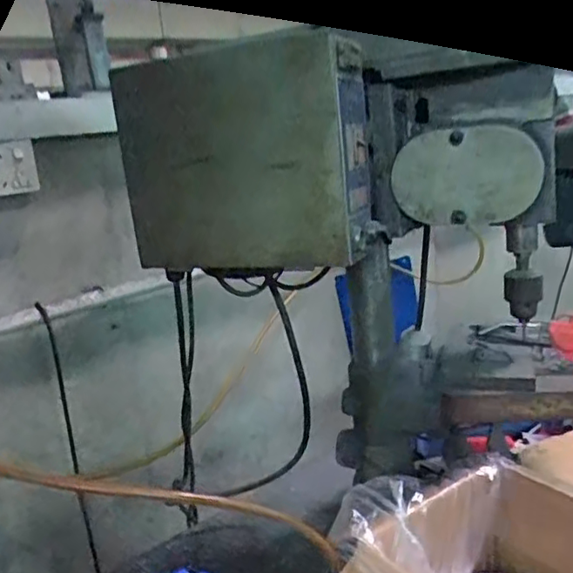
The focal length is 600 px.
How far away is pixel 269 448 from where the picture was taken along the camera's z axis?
138.1cm

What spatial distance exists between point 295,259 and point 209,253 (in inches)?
4.68

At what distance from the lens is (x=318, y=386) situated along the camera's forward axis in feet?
4.376

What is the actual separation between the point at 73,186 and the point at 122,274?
19.3 centimetres

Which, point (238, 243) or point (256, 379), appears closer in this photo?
point (238, 243)

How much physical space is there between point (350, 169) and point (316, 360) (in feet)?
2.144

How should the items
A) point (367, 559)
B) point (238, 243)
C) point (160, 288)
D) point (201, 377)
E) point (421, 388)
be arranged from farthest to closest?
1. point (201, 377)
2. point (160, 288)
3. point (421, 388)
4. point (238, 243)
5. point (367, 559)

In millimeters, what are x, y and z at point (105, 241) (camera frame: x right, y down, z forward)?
(-348, -86, 1148)

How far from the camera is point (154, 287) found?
110.5 cm

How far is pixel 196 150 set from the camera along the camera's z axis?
28.02 inches

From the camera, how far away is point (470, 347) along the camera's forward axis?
2.927 feet

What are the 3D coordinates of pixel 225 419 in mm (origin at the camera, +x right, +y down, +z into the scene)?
(-139, 300, 1350)

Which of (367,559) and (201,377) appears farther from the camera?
(201,377)

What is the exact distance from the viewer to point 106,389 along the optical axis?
1.141 meters

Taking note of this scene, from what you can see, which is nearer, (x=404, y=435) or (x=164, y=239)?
(x=164, y=239)

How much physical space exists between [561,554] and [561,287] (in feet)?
3.271

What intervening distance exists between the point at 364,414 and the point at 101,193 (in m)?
0.627

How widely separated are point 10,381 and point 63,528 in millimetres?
293

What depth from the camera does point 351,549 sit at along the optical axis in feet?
2.265

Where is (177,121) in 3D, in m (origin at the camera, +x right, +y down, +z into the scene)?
(-0.130, -0.196, 0.707)

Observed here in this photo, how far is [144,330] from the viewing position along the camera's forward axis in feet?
3.722

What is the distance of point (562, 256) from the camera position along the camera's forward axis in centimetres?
152.9

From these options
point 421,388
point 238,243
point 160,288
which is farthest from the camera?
point 160,288
